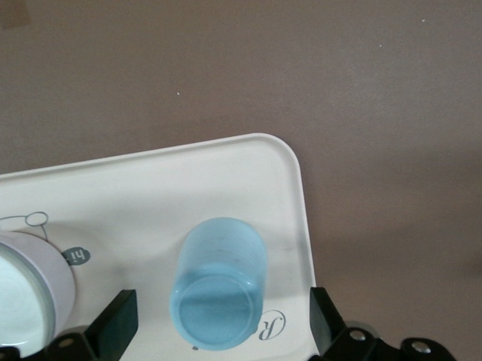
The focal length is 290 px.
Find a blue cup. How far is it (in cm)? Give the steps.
Pixel: (221, 284)
Opposite edges: (176, 275), (263, 293)
Span in the image = sqrt((263 - 176)**2 + (293 - 275)**2) = 89 px
Actual span ~ 5.5 cm
Depth = focal length * actual span / span in the image = 290 * 5.5 / 89 = 17.9 cm
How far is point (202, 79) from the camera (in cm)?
23.8
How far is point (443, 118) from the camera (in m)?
0.247
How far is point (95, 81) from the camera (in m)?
0.235
